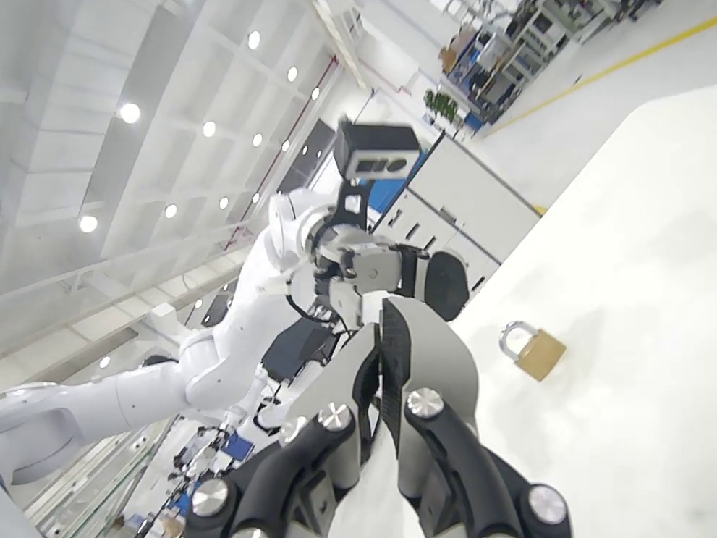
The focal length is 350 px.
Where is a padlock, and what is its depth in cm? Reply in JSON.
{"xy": [542, 350], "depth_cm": 33.1}
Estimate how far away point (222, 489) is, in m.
0.070
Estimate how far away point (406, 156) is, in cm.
28.7
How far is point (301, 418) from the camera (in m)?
0.086
